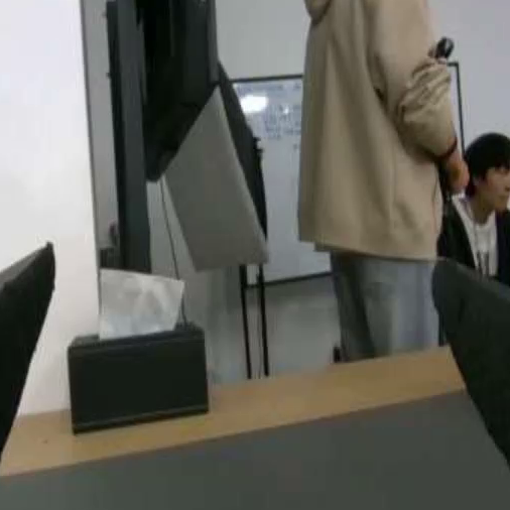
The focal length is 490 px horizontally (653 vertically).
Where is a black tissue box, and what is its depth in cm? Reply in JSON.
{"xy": [145, 378], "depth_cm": 70.6}
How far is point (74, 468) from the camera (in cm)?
58.6
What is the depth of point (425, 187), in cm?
134.5
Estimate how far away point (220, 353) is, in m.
3.090
